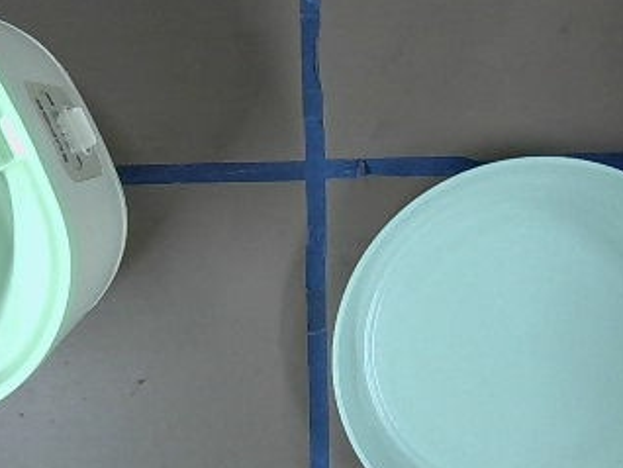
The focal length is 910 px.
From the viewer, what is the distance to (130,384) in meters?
0.483

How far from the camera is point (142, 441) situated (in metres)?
0.488

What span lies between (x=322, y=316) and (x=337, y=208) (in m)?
0.058

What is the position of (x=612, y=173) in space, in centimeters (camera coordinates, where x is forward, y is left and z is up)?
(44.6, -14.6, 3.0)

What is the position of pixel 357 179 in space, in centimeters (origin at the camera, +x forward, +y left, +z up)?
(46.8, -2.4, 2.8)

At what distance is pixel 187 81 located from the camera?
46.1 centimetres

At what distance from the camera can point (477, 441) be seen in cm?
48.0

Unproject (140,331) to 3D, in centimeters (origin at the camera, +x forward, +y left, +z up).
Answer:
(47.9, 9.1, -5.2)

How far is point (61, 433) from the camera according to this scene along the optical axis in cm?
48.7

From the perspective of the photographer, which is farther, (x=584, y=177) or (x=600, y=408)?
(x=600, y=408)

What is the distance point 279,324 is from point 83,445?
0.414 ft

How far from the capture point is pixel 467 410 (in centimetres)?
47.7

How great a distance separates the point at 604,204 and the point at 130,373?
0.259m

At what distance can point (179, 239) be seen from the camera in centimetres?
47.3

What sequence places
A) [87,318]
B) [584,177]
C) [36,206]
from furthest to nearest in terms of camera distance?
1. [87,318]
2. [584,177]
3. [36,206]

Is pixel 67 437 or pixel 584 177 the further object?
pixel 67 437

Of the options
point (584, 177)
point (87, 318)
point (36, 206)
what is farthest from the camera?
point (87, 318)

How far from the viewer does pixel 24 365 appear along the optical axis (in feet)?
1.018

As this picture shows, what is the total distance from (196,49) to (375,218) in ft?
0.413

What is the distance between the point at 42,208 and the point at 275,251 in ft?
0.576

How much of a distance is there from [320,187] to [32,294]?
0.630 ft

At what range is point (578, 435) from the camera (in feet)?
1.576
